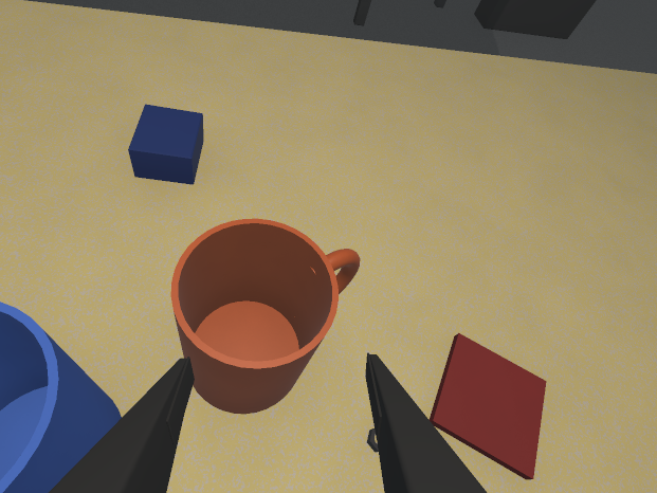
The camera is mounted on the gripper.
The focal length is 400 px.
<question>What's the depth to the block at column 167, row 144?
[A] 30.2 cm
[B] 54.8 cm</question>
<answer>[A]</answer>
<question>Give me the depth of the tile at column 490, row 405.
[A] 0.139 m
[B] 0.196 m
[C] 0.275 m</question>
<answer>[C]</answer>
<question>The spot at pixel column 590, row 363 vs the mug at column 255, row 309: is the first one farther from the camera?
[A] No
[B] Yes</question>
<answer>[B]</answer>
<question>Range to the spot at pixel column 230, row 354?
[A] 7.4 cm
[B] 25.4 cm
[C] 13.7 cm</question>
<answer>[B]</answer>
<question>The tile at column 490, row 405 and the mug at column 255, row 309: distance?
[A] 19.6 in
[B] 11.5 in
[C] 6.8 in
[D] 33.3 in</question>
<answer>[C]</answer>
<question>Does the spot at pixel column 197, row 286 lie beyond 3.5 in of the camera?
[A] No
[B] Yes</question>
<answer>[B]</answer>
